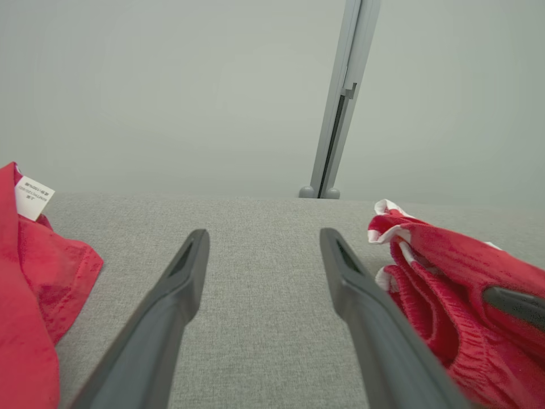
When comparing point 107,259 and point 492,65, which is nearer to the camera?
point 107,259

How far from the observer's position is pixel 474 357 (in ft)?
0.494

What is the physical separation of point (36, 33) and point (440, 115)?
0.919 metres

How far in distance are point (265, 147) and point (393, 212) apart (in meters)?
0.504

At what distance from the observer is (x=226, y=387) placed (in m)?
0.169

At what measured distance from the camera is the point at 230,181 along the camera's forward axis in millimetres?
743

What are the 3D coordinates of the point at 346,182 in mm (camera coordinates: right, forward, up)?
(207, 782, 63)

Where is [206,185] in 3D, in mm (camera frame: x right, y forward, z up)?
(-174, 741, 50)

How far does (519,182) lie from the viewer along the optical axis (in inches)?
32.64

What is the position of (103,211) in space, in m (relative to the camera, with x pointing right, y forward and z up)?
(-0.212, 0.344, -0.009)

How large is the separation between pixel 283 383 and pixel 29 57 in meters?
0.759

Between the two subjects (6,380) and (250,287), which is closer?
(6,380)

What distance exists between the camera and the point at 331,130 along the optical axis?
712mm

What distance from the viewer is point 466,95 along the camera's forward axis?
0.686 metres

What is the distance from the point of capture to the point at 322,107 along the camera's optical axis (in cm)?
67.3

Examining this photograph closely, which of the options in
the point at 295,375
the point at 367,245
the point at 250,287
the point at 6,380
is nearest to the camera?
the point at 6,380

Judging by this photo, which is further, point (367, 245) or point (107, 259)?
point (367, 245)

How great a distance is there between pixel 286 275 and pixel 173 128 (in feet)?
1.742

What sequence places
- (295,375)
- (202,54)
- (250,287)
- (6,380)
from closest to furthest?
(6,380)
(295,375)
(250,287)
(202,54)

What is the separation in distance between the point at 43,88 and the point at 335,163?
69.7 cm

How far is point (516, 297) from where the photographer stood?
0.151m

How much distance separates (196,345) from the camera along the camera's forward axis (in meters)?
0.192

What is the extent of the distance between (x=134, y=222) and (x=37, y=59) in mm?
513
